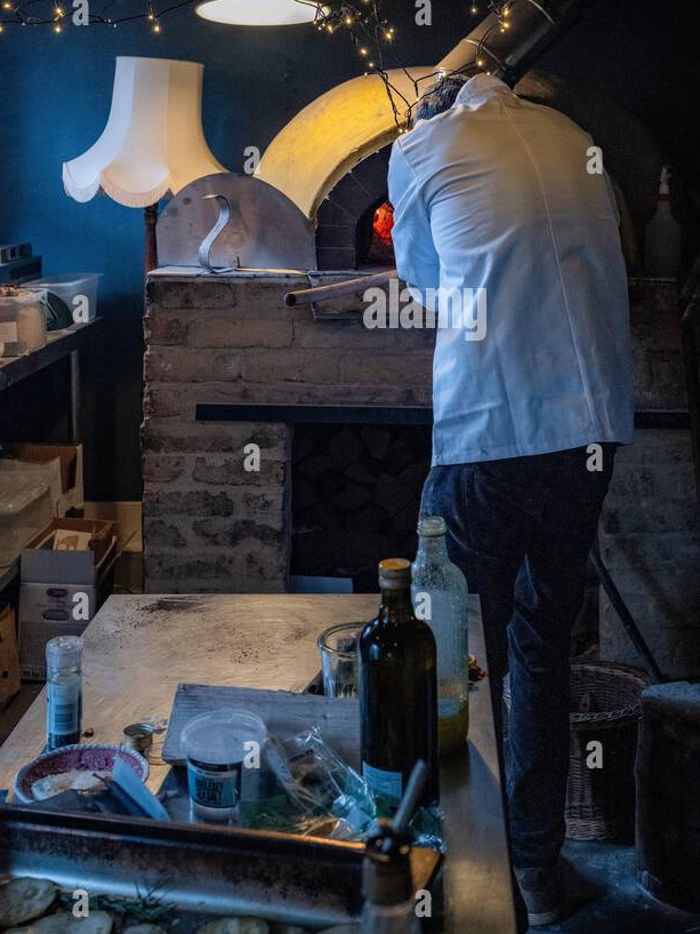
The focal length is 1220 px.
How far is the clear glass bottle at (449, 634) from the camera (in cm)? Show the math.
Endpoints: (424, 517), (465, 741)
Real size ≈ 32.0 cm
Apparent size = √((465 − 424)² + (741 − 517)²) = 228 px
Distance = focal length × real size / apparent size = 1220 × 32.0 / 228 = 171.2 cm
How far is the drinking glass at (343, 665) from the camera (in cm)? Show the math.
Endpoints: (341, 625), (335, 699)
Real size ≈ 10.6 cm
Apparent size = √((341 − 335)² + (699 − 625)²) = 74 px
Distance = focal length × real size / apparent size = 1220 × 10.6 / 74 = 174.8 cm
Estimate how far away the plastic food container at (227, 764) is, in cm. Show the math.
Endpoints: (224, 709), (224, 822)
Real size ≈ 13.3 cm
Apparent size = 822 − 709 = 113 px
Distance = focal length × real size / apparent size = 1220 × 13.3 / 113 = 143.6 cm
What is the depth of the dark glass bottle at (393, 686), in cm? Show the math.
Endpoints: (390, 559), (395, 809)
Real size ≈ 29.7 cm
Apparent size = √((395 − 390)² + (809 − 559)²) = 250 px
Distance = focal length × real size / apparent size = 1220 × 29.7 / 250 = 144.9 cm
